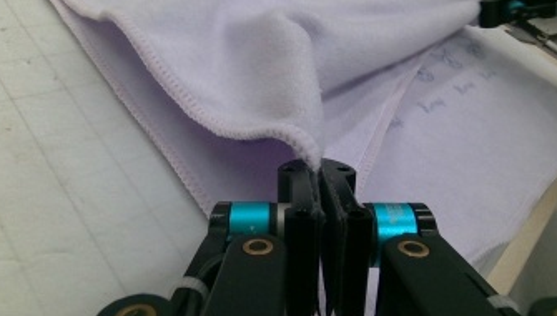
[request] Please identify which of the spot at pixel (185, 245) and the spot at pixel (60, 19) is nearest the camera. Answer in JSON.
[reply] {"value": "spot at pixel (185, 245)"}
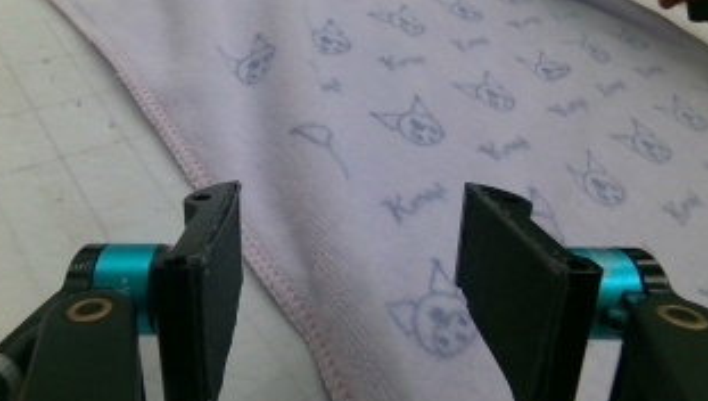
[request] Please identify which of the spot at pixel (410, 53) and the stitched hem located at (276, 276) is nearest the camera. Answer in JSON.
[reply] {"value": "stitched hem located at (276, 276)"}
